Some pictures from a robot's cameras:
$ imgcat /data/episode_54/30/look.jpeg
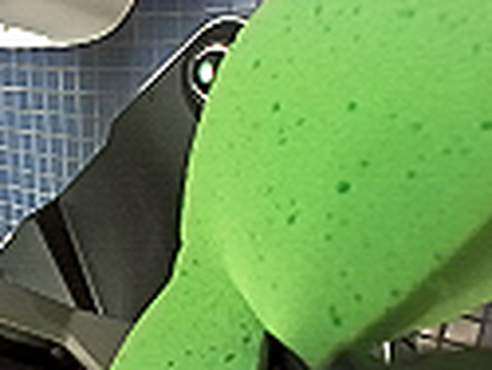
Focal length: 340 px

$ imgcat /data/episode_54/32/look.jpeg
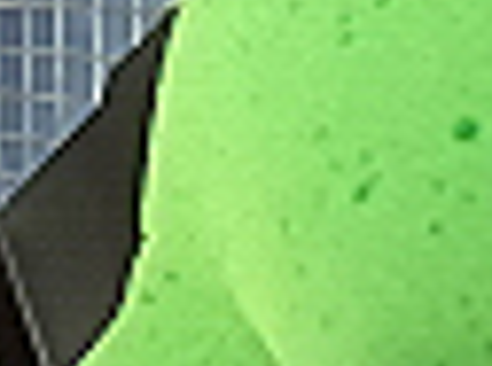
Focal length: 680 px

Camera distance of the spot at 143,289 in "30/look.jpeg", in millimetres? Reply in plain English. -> 438 mm from the camera.
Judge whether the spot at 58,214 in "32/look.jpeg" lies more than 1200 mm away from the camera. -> no
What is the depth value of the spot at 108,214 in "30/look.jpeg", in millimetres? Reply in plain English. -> Maybe 467 mm.
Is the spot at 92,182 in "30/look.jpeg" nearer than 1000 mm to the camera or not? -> yes
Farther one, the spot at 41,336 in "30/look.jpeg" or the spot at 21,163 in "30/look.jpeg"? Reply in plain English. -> The spot at 21,163 in "30/look.jpeg", I'd say.
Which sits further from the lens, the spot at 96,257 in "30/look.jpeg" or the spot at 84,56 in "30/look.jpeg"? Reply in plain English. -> The spot at 84,56 in "30/look.jpeg" sits farther back.
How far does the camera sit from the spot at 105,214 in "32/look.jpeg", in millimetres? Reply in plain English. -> Its depth is about 446 mm.
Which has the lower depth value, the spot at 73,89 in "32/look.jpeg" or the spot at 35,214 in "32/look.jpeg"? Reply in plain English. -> It's the spot at 35,214 in "32/look.jpeg".
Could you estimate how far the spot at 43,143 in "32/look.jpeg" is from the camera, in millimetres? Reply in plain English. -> Approximately 788 mm.
